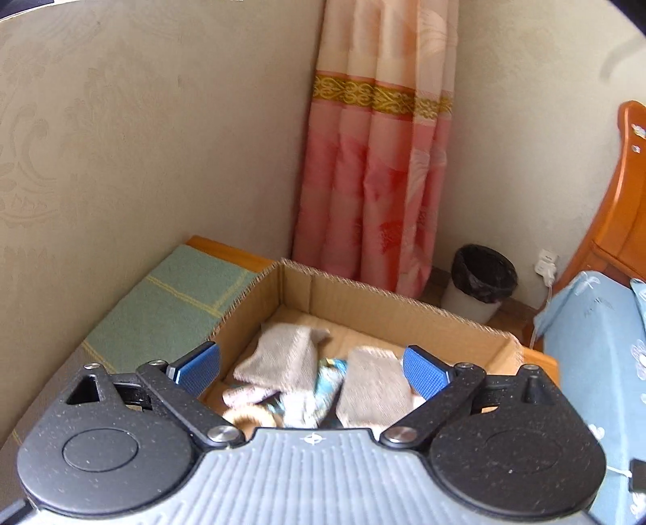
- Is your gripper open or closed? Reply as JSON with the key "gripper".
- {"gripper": "open"}
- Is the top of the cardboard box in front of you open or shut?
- The top of the cardboard box is open.
- From the camera's point of view, which is nearer: the surface at column 184, row 380 or the curtain at pixel column 376, row 161?
- The surface at column 184, row 380
- what's the gap in depth from the surface at column 464, row 410 to the box at pixel column 363, row 299
Measure in centimetres. A rough figure will do.
- 21 cm
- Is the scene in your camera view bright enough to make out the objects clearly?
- Yes, the scene is bright enough to make out the objects clearly.
